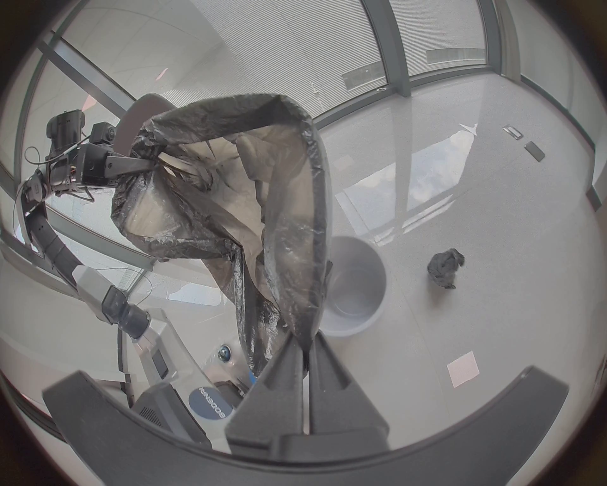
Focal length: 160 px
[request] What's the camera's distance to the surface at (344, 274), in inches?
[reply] 20.0in.
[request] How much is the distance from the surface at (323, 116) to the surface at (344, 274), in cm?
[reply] 103.4cm.
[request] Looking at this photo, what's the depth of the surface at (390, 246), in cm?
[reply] 53.4cm.
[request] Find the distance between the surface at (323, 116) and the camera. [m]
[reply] 0.926m.
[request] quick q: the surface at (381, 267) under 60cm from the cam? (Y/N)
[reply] Y.
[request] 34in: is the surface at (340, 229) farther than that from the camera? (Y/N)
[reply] N.
